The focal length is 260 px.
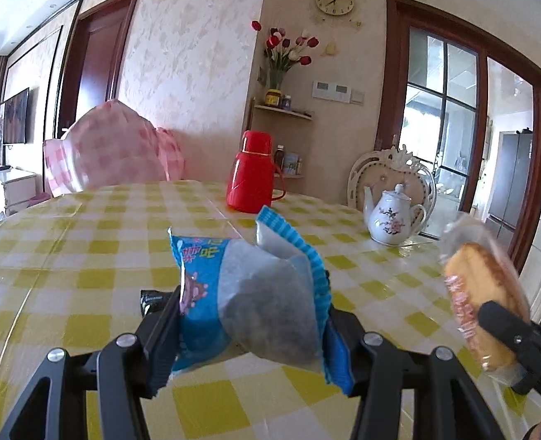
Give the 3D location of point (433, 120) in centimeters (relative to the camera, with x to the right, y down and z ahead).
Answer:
(115.7, -69.7, 142.8)

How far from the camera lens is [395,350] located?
7.0 cm

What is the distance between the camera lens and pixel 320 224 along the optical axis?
745 mm

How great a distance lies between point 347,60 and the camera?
52.89 inches

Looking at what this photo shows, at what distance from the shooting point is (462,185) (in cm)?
146.6

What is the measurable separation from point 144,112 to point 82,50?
4.390 ft

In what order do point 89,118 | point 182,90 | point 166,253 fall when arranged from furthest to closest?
point 182,90 → point 89,118 → point 166,253

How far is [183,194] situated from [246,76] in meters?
0.79

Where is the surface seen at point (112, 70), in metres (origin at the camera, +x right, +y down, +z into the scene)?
(-1.196, -1.178, 1.449)

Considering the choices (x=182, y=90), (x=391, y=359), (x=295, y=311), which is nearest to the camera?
(x=391, y=359)

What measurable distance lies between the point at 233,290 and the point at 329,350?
0.142ft

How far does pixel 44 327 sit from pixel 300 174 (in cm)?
151.5

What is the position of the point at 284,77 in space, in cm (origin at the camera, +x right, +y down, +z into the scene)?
(10.1, -89.6, 143.2)

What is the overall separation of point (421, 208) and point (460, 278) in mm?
592

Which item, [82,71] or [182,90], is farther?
[82,71]

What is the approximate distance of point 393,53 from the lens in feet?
4.14

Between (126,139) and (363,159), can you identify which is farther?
(363,159)

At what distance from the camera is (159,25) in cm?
121.2

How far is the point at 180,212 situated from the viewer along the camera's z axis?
2.115 ft

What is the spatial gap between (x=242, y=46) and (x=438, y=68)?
139.0 cm

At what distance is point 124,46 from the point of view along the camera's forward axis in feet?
4.33

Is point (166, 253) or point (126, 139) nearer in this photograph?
point (166, 253)

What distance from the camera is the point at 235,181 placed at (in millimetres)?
736
